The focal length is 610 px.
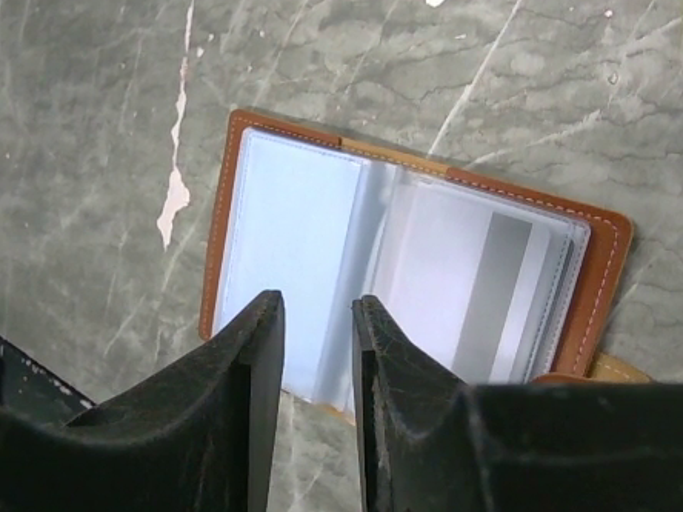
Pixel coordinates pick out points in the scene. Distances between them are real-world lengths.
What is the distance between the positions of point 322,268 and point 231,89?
8.9cm

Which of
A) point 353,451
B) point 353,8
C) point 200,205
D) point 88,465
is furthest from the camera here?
point 200,205

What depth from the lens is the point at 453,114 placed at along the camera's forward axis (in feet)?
0.645

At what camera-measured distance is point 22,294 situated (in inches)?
14.52

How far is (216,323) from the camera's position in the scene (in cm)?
25.7

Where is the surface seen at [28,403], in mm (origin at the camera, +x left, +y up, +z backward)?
(195, -92, -378)

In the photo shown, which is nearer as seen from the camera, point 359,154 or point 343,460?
point 359,154

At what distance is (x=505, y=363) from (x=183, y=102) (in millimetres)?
178

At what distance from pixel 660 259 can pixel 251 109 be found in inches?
6.30

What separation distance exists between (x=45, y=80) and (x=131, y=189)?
9.4 cm

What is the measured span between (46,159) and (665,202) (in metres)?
0.309

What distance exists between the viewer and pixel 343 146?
0.220m

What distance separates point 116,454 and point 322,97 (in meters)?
0.195

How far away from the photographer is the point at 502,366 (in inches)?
7.29

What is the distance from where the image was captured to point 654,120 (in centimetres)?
16.3

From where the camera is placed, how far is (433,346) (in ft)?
0.652

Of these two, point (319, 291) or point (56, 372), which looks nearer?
point (319, 291)

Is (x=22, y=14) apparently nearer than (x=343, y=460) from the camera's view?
No

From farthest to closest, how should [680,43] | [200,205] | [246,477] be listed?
[200,205], [680,43], [246,477]

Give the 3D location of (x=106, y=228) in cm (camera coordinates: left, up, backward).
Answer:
(12.1, 1.4, -31.1)

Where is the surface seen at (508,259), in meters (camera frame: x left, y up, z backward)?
(-0.050, -0.001, -0.180)

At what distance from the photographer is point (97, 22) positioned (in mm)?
296

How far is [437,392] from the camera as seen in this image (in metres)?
0.083
